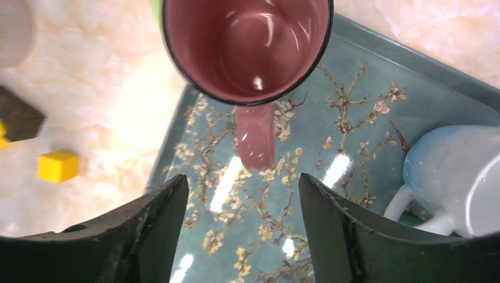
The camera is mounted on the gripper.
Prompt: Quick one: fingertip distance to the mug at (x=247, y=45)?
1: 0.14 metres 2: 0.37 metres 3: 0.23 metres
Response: 1

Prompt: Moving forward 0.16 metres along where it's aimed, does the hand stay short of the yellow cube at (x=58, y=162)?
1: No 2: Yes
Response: 1

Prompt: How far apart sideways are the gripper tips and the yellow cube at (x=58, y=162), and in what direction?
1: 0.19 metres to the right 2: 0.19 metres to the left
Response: 2

